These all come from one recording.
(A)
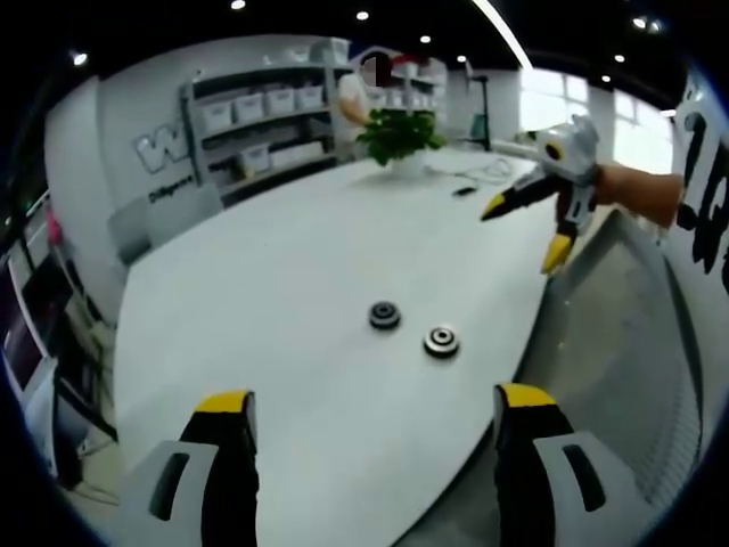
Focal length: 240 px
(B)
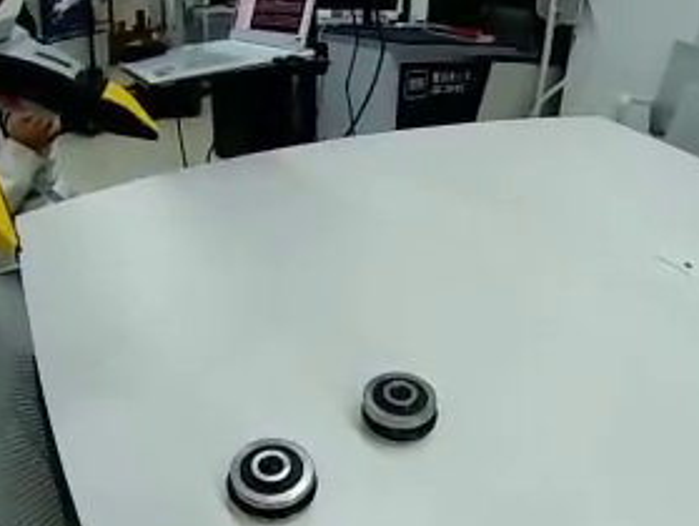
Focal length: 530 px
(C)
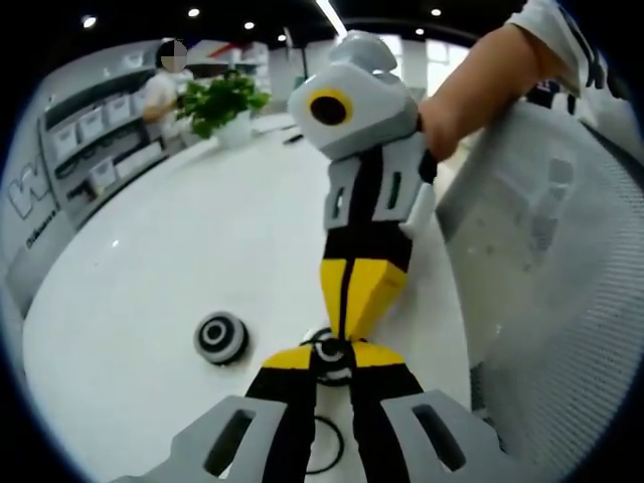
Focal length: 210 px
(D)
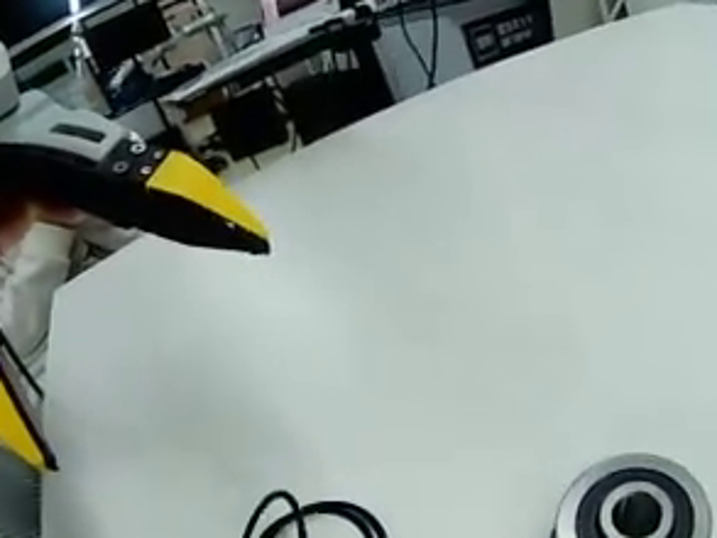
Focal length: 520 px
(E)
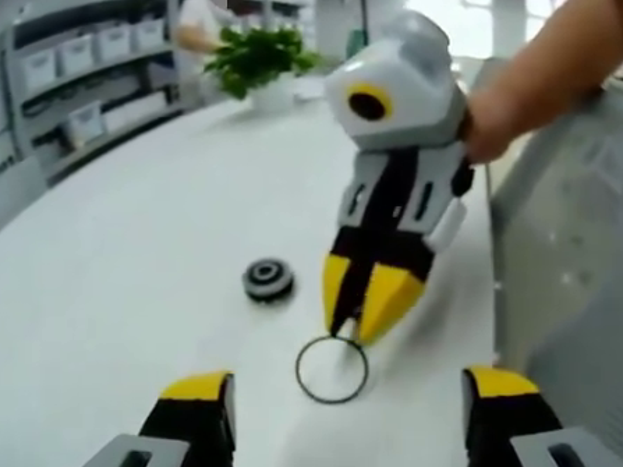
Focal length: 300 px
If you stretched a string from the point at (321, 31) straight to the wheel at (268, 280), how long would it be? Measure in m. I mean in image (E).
5.086 m
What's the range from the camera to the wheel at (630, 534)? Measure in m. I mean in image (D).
0.100 m
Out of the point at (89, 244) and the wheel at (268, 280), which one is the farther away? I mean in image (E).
the point at (89, 244)
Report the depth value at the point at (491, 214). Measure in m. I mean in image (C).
0.186 m
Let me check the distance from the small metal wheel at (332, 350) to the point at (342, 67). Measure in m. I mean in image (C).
0.170 m
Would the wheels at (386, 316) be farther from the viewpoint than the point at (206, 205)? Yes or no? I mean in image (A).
no
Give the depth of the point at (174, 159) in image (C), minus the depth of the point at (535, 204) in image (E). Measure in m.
0.555 m
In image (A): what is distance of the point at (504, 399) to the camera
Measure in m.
0.088 m
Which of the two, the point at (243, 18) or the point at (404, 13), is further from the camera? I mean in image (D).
the point at (243, 18)
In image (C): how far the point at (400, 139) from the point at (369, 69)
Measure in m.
0.051 m
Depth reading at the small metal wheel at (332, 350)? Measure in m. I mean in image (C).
0.125 m
